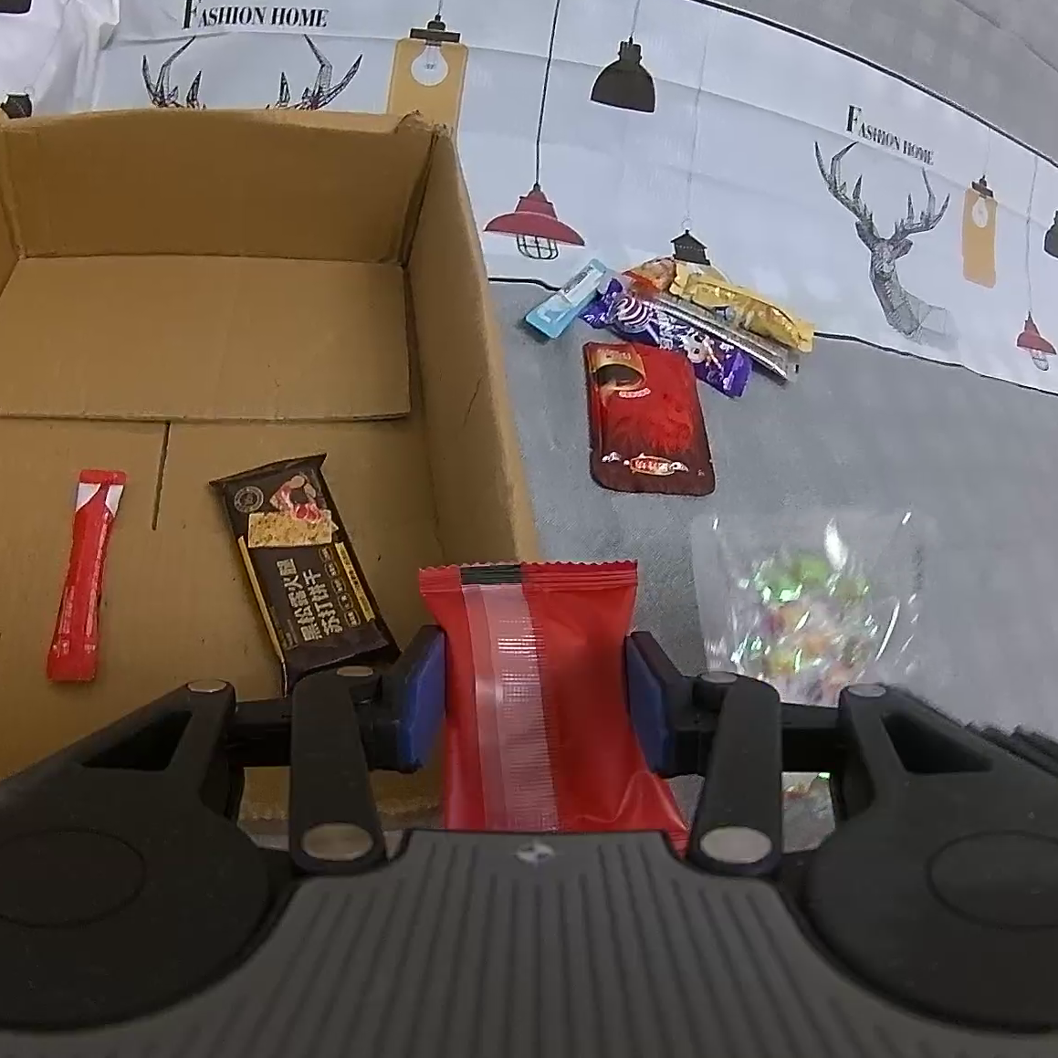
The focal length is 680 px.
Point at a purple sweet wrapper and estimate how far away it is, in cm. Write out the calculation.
Pixel: (717, 363)
Edges: (594, 297), (749, 377)
Size in the image = √((749 - 594)² + (377 - 297)²) = 174 px
Actual size ≈ 12.5 cm
Depth = focal length × actual size / size in the image = 680 × 12.5 / 174 = 48.9 cm
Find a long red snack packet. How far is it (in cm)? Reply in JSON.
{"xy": [99, 495], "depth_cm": 27.2}
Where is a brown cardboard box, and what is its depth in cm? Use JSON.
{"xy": [174, 298], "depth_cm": 35.1}
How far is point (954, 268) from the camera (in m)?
0.63
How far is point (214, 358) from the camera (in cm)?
33.7
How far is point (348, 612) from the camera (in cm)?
26.4
